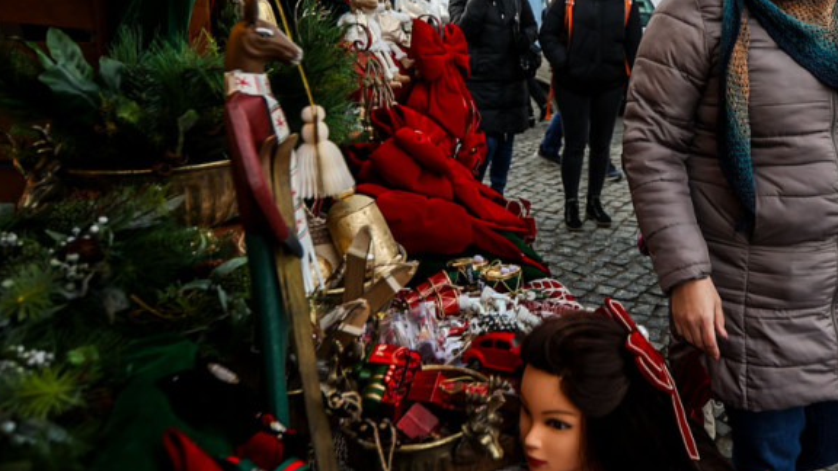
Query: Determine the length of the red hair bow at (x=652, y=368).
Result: about 23.4 cm
